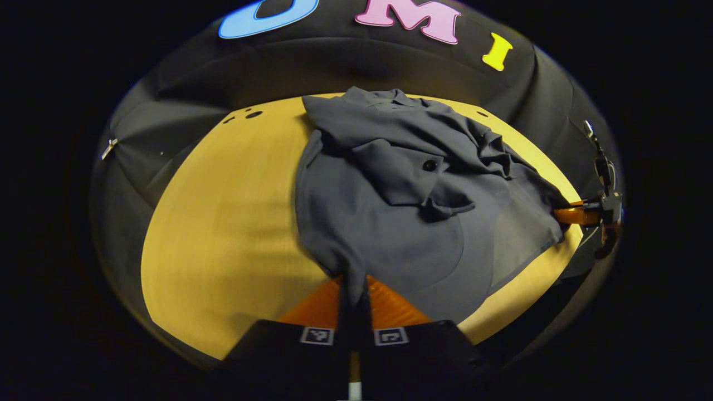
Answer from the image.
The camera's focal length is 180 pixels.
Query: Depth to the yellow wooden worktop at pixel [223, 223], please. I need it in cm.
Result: 17.1 centimeters
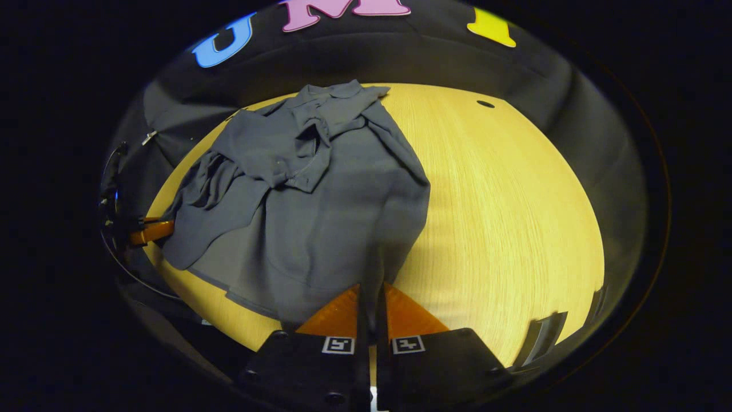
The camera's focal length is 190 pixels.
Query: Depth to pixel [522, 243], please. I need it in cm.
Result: 14.4 centimeters
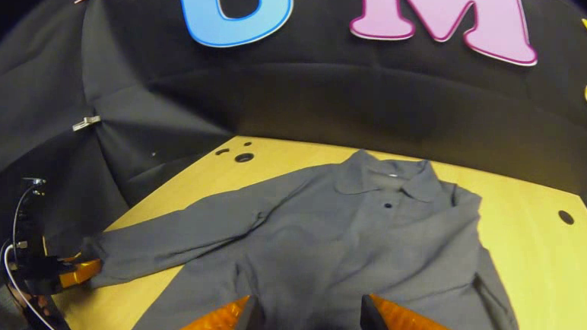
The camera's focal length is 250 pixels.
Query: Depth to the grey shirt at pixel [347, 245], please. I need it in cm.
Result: 33.1 centimeters
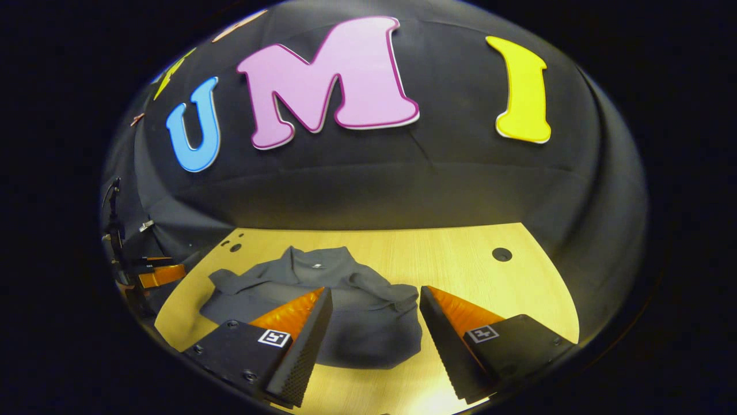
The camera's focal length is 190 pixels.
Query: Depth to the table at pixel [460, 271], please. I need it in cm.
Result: 35.2 centimeters
